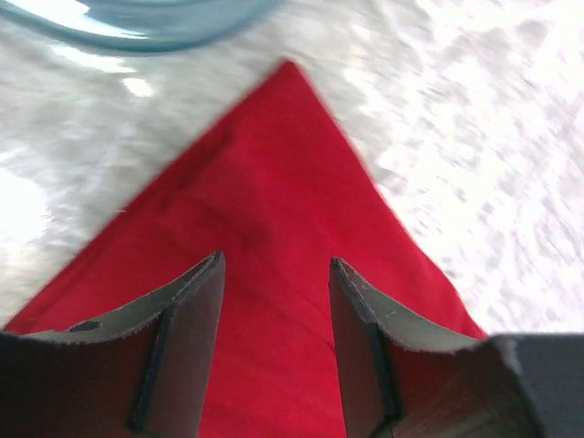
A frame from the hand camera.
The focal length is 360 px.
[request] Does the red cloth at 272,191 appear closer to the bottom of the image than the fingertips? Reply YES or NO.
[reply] NO.
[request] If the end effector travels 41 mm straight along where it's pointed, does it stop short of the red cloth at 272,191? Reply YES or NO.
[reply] YES
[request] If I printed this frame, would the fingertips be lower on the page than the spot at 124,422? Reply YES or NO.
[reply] NO.
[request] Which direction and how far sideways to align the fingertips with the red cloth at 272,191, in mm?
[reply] Maybe 7 mm to the left.
